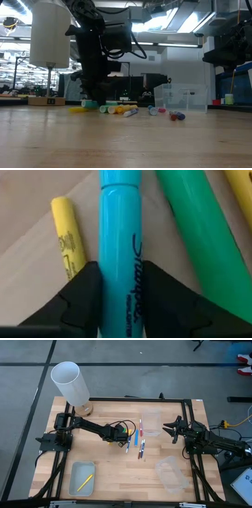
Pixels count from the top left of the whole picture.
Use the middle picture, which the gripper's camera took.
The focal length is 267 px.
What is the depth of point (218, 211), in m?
0.10
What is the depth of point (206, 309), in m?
0.07
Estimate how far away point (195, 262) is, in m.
0.10
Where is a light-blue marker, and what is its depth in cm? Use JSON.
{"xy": [119, 225], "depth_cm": 8.9}
